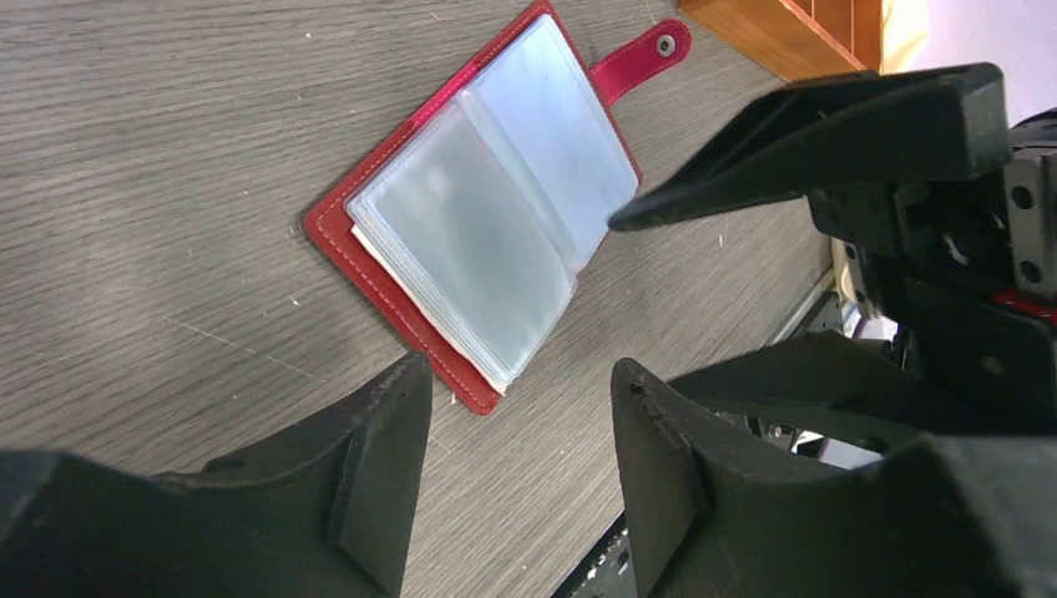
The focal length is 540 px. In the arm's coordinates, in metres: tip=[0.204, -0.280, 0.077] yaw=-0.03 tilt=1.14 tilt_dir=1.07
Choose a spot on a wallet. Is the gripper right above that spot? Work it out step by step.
Wallet: at (456, 224)
Going straight down, the gripper lands at: (397, 360)
Gap right in the image ≈ 0.017 m
Gap up in the image ≈ 0.051 m
Image right, in the arm's axes = (cos(yaw), sin(yaw)) = (cos(-0.03), sin(-0.03)) = (1.000, -0.030)
Image up, in the arm's axes = (-sin(yaw), cos(yaw)) = (0.030, 1.000)
Move = gap right · image right + gap up · image up = 0.017 · (1.000, -0.030) + 0.051 · (0.030, 1.000) = (0.019, 0.050) m
Target = tip + move = (0.204, -0.280) + (0.019, 0.050) = (0.223, -0.230) m
Length of the move = √(0.019² + 0.050²) = 0.053 m
Lined up (within 0.02 m)? 0.053 ≥ 0.02, so no
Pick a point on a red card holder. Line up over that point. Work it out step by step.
Red card holder: at (658, 49)
Going straight down, the gripper lands at: (397, 360)
Gap right in the image ≈ 0.107 m
Gap up in the image ≈ 0.142 m
Image right, in the arm's axes = (cos(yaw), sin(yaw)) = (cos(-0.03), sin(-0.03)) = (1.000, -0.030)
Image up, in the arm's axes = (-sin(yaw), cos(yaw)) = (0.030, 1.000)
Move = gap right · image right + gap up · image up = 0.107 · (1.000, -0.030) + 0.142 · (0.030, 1.000) = (0.111, 0.139) m
Target = tip + move = (0.204, -0.280) + (0.111, 0.139) = (0.315, -0.141) m
Length of the move = √(0.111² + 0.139²) = 0.178 m
Already lined up (within 0.02 m)? 0.178 ≥ 0.02, so no
